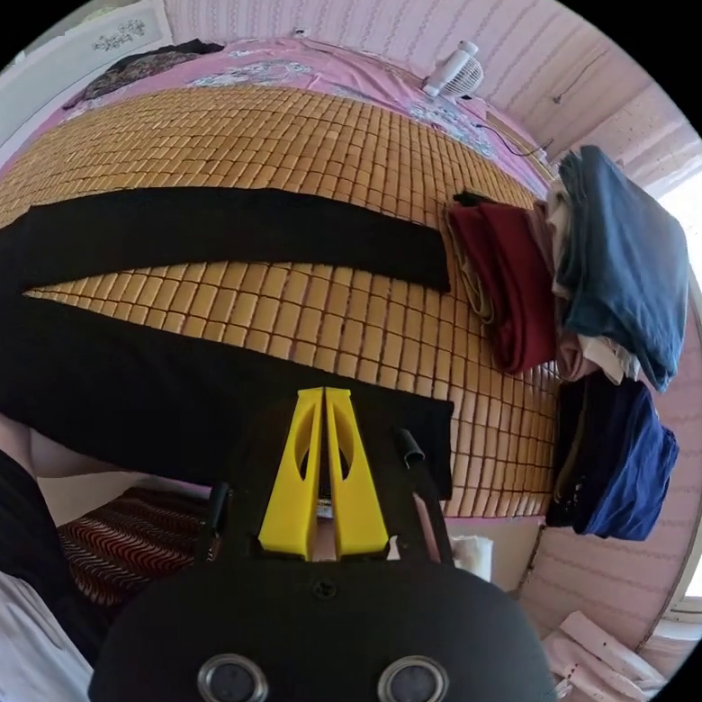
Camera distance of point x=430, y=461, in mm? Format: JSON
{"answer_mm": 290}
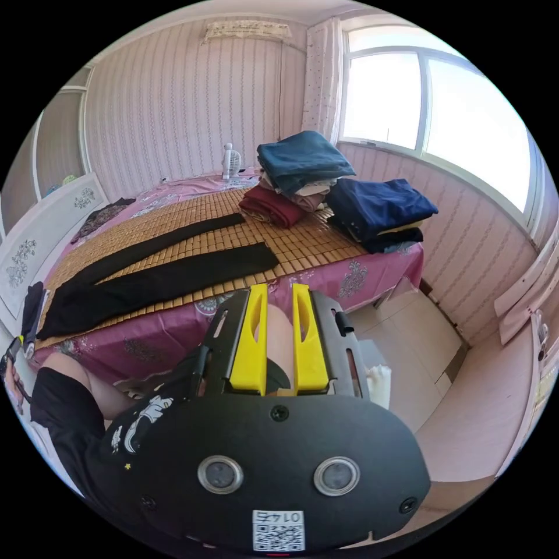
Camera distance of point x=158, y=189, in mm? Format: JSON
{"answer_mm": 1356}
